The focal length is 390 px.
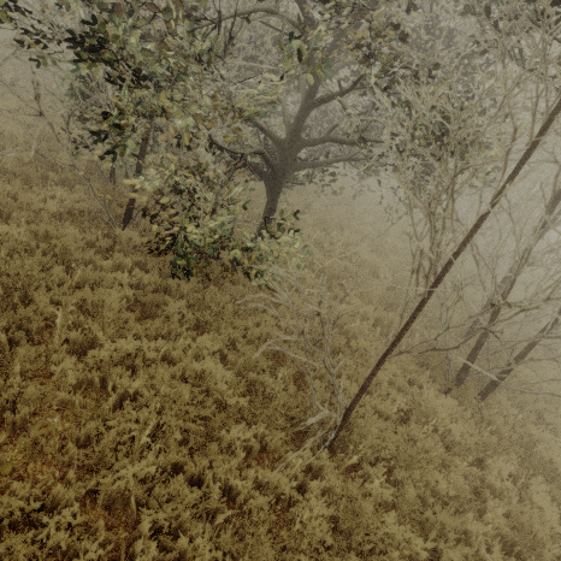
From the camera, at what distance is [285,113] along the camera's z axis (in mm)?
8545

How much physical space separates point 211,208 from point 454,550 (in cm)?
516

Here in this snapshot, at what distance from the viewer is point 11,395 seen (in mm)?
4261

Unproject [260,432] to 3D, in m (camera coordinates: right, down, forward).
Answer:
(-0.27, 2.02, 5.39)

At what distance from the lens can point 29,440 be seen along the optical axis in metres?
4.02

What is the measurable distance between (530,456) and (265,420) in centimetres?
516

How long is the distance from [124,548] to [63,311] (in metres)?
2.91

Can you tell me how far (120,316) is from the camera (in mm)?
6297

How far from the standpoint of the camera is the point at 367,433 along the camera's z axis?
5838 mm

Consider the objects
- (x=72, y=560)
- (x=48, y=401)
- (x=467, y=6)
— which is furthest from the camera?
(x=467, y=6)

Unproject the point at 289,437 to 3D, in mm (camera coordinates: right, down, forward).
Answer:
(113, 2061, 5361)

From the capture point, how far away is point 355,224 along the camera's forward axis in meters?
15.0

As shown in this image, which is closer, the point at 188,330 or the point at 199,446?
the point at 199,446

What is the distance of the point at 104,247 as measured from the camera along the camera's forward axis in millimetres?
7503

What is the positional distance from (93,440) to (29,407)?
780 millimetres

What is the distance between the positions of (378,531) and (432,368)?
4.66m

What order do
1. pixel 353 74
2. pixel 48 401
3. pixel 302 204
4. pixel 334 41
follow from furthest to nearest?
pixel 302 204
pixel 353 74
pixel 334 41
pixel 48 401

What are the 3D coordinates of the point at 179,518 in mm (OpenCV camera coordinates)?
(-1005, 2335, 4043)

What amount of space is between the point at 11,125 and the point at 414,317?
34.9 ft

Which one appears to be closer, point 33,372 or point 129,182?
point 33,372

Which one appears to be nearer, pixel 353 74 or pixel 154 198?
pixel 154 198

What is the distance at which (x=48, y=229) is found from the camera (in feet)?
22.0

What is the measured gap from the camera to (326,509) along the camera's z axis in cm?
485
